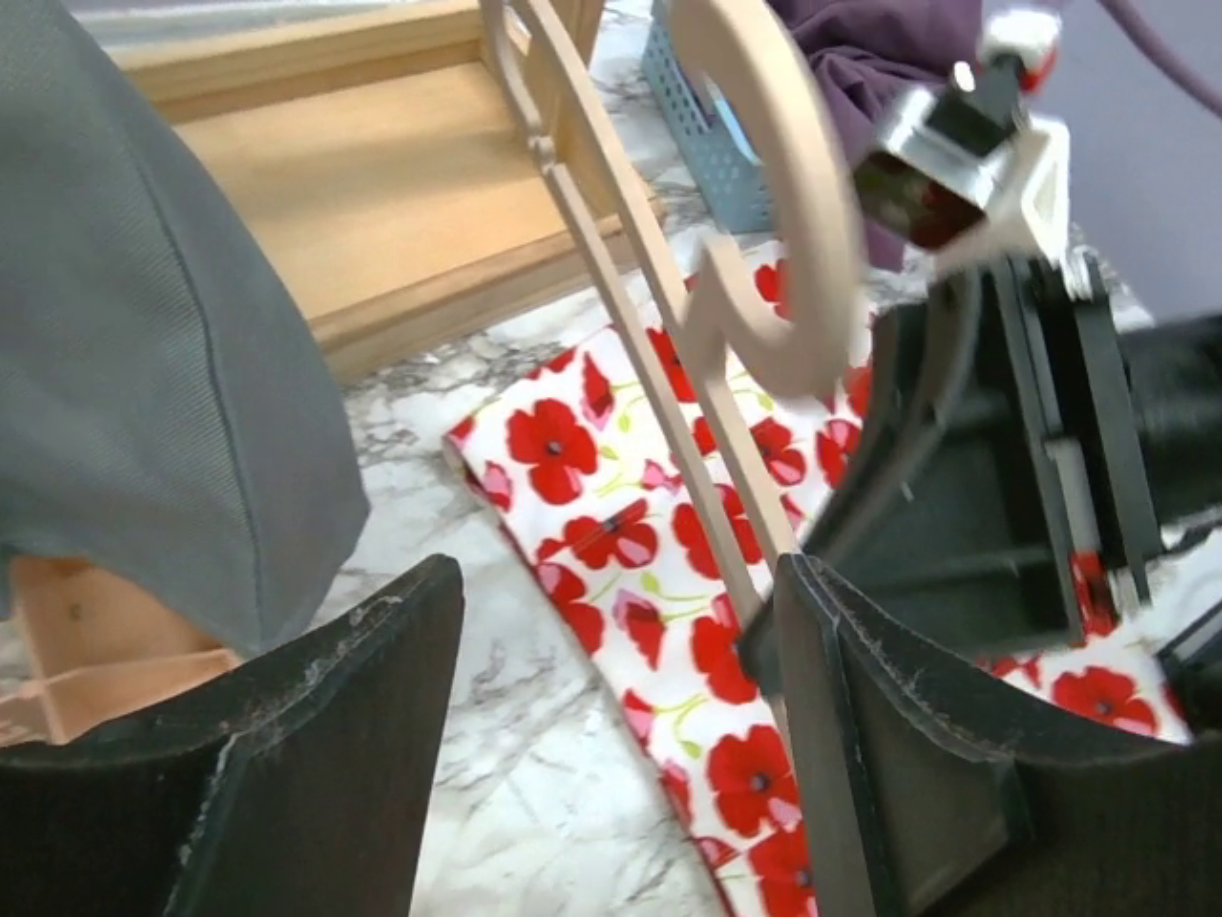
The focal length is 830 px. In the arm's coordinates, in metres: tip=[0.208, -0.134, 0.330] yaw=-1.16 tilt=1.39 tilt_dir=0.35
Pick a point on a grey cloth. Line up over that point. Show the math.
Grey cloth: pixel (96, 415)
Going straight down, the gripper lands at: (458, 803)
Error right in the image ≈ -0.108 m
Error up in the image ≈ 0.043 m
Image right, in the arm's axes = (cos(yaw), sin(yaw)) = (cos(-1.16), sin(-1.16)) = (0.399, -0.917)
Image up, in the arm's axes = (-sin(yaw), cos(yaw)) = (0.917, 0.399)
Move = error right · image right + error up · image up = -0.108 · (0.399, -0.917) + 0.043 · (0.917, 0.399) = (-0.004, 0.116) m
New position = tip + move = (0.208, -0.134) + (-0.004, 0.116) = (0.204, -0.018) m
Length of the move = √((-0.004)² + 0.116²) = 0.116 m
Lined up already (within 0.02 m)? 0.116 ≥ 0.02, so no
